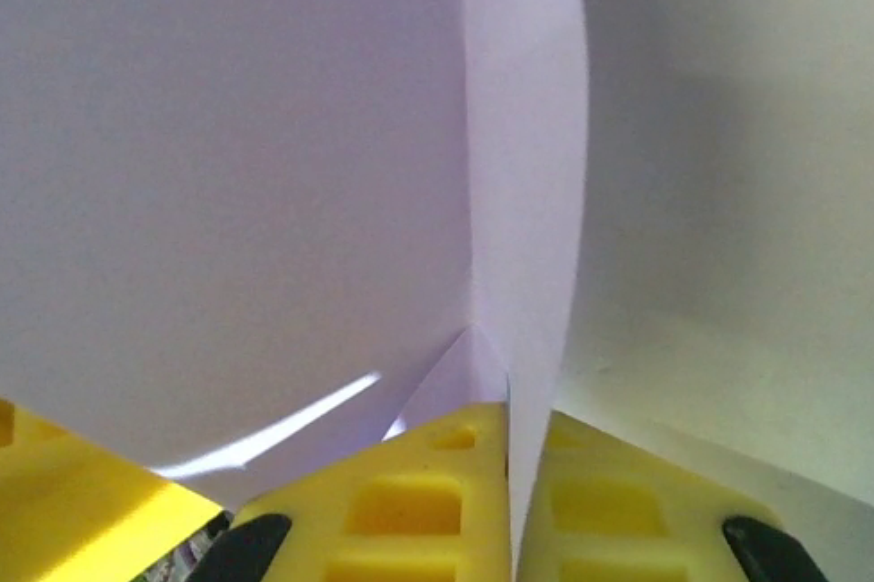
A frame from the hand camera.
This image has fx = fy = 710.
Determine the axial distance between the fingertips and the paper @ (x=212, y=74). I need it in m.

0.006 m ahead.

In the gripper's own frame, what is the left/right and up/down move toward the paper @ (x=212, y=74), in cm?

Shift 3.3 cm left and 4.8 cm up.

